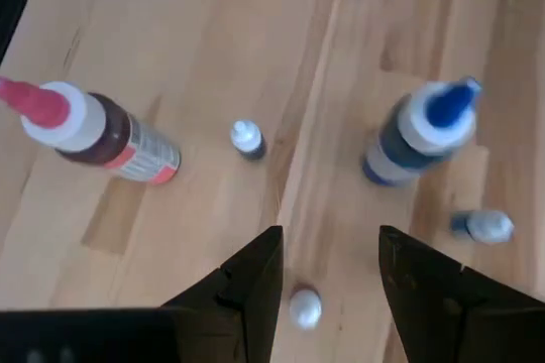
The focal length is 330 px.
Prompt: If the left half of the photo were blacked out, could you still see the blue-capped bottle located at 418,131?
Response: yes

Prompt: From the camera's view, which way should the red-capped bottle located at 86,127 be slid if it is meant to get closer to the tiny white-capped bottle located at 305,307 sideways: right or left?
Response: right

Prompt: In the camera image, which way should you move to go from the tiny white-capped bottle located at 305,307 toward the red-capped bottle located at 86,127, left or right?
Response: left

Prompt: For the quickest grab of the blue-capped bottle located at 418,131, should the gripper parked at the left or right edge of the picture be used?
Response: right

